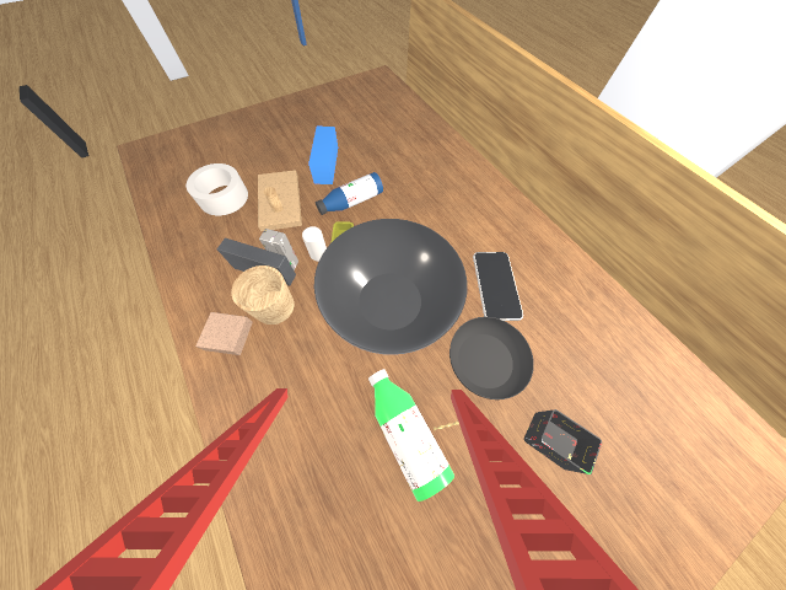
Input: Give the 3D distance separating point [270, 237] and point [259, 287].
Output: 4 in
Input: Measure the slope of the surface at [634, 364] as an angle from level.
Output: 0 deg
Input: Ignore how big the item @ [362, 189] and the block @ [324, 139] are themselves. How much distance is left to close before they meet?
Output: 2 in
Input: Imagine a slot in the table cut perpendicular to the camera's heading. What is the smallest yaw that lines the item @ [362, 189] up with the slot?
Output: 33 deg
